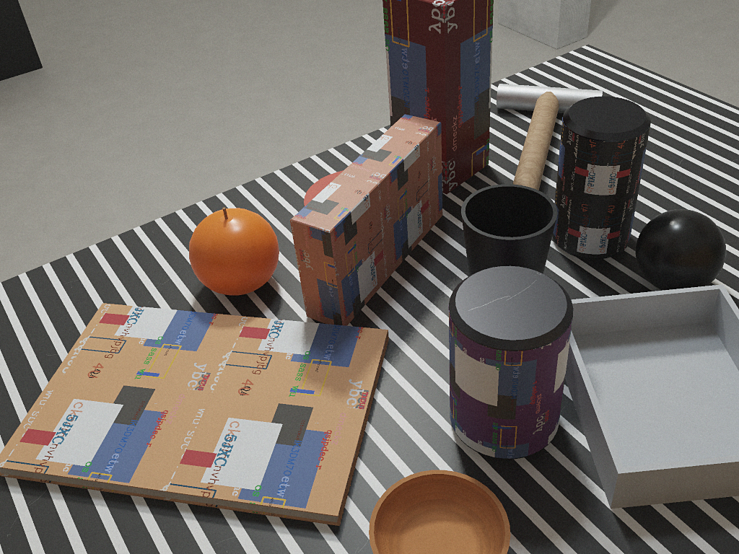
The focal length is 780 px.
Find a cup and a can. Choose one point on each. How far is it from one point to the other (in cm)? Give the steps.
Cup: pixel (507, 221), depth ≈ 60.1 cm
Can: pixel (508, 360), depth ≈ 44.9 cm
Gap across the image ≈ 9.5 cm
Depth gap = 60.1 - 44.9 = 15.2 cm
Straight-line distance = √(gap across the image² + depth gap²) = √(9.5² + 15.2²) = 17.9 cm
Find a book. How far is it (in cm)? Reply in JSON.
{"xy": [206, 412], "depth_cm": 55.0}
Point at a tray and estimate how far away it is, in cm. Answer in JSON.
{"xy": [659, 393], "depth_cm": 54.3}
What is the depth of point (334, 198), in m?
0.586
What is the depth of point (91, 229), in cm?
217.6
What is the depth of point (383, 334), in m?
0.596
